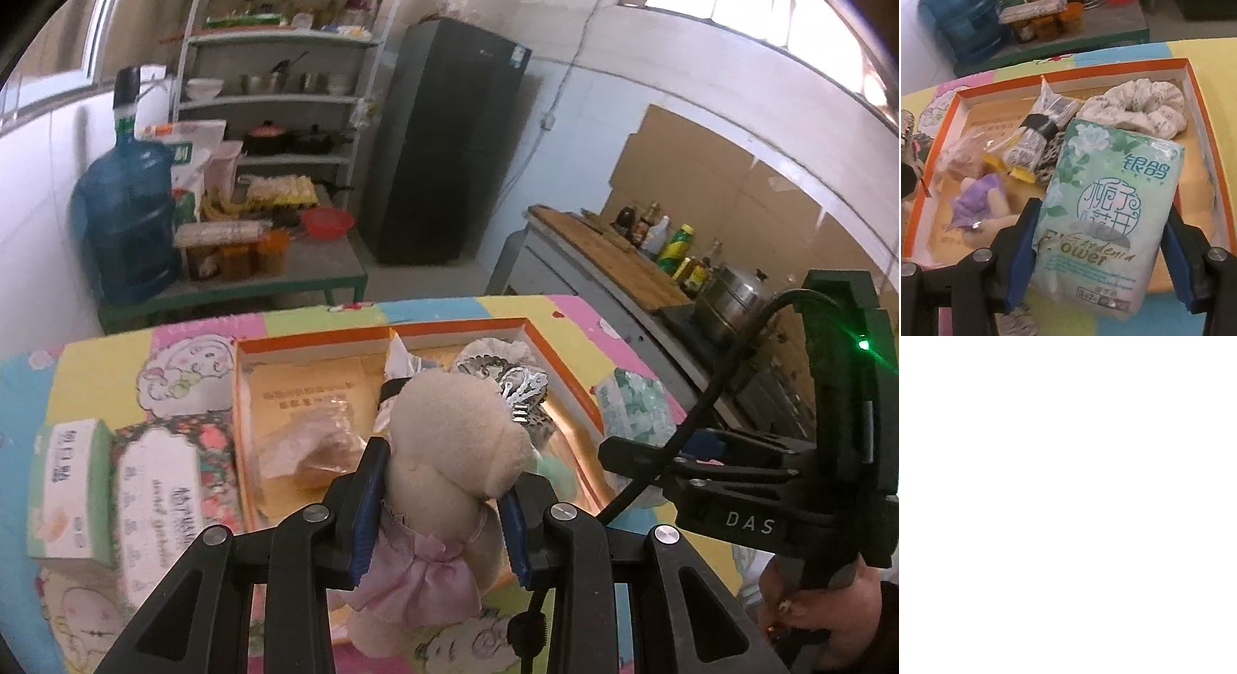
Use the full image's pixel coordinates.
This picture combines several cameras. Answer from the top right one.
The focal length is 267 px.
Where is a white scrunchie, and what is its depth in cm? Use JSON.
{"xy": [1139, 102], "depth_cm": 26.1}
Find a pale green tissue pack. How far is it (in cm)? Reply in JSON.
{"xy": [1108, 211], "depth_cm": 9.7}
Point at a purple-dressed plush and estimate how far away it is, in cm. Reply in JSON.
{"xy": [983, 199], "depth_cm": 20.9}
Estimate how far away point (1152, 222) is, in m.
0.10
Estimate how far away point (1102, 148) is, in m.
0.11
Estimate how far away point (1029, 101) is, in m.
0.32
